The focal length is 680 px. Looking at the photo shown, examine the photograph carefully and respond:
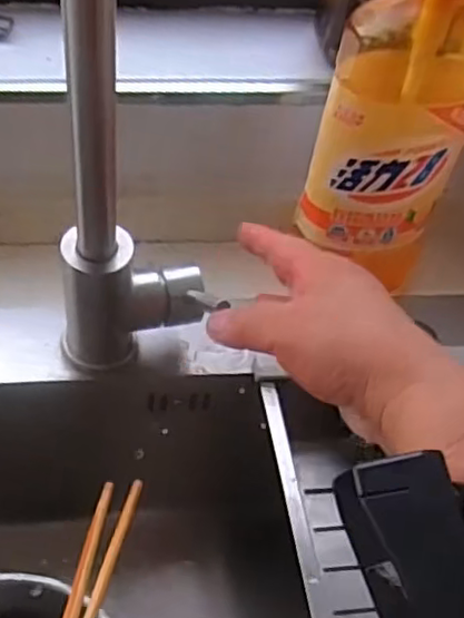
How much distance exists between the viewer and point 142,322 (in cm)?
46.4

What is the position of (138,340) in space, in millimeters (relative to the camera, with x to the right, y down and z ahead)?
(-70, 25, 504)

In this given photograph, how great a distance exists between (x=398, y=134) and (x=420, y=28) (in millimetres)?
57

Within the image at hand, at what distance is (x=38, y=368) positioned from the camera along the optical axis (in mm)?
479

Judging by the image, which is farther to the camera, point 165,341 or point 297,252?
point 165,341

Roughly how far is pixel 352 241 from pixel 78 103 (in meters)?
0.237

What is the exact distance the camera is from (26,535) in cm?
60.0

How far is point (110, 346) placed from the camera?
1.536 ft

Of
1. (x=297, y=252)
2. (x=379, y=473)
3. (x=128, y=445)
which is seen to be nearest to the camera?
(x=379, y=473)

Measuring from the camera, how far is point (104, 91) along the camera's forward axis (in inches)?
13.74

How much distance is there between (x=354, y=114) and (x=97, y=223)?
176 millimetres

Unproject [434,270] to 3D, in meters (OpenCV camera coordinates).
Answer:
(0.186, -0.029, 0.679)

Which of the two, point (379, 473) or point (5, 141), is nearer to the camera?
point (379, 473)

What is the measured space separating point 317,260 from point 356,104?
17.2cm

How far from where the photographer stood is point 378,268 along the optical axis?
578mm

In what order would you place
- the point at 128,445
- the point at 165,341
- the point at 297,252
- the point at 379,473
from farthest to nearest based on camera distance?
1. the point at 128,445
2. the point at 165,341
3. the point at 297,252
4. the point at 379,473

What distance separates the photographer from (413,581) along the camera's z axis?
0.665 feet

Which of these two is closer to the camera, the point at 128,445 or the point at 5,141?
the point at 5,141

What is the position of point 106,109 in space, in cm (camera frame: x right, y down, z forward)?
(-6.3, -9.3, 35.6)

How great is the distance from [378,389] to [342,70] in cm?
25.9

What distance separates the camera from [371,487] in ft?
0.706

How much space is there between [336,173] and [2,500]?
0.394m

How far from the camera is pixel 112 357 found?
0.476 m
